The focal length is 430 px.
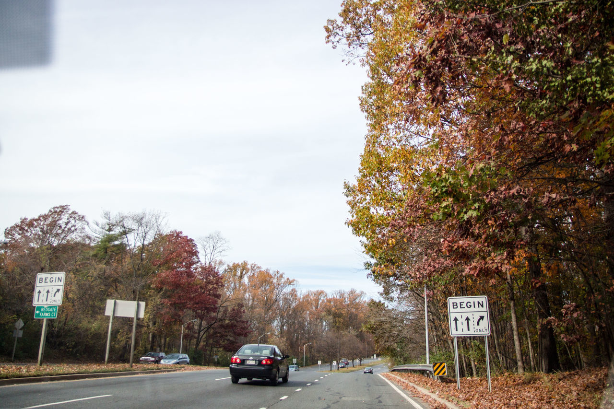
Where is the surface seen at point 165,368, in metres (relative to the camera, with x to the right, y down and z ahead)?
(-8.49, 9.89, 25.58)

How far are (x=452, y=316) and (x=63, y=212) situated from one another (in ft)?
152

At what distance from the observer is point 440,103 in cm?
789

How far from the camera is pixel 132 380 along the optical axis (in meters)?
14.4

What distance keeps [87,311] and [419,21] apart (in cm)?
4327

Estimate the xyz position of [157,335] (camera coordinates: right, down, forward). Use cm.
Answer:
(-1969, 1725, 5606)

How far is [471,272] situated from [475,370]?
15.5 meters

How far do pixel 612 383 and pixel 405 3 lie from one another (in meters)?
10.8

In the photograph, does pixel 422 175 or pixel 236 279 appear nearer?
pixel 422 175

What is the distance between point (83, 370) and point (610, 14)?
18907 millimetres

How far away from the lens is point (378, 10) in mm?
14469

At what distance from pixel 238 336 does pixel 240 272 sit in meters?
18.2

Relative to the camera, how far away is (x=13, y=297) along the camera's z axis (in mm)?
36938

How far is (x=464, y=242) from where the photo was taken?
872 centimetres

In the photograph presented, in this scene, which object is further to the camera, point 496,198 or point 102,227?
point 102,227

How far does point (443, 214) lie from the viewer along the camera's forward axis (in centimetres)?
737

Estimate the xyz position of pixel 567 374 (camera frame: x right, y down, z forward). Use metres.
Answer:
(7.93, 5.19, 12.96)

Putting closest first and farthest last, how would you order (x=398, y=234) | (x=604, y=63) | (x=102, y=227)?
(x=604, y=63) < (x=398, y=234) < (x=102, y=227)

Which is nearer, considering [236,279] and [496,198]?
[496,198]

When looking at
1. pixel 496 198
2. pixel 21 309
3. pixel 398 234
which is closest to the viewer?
pixel 496 198

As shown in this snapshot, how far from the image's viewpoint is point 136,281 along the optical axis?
1588 inches

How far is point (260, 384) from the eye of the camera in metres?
15.4

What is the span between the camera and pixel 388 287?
1235 inches
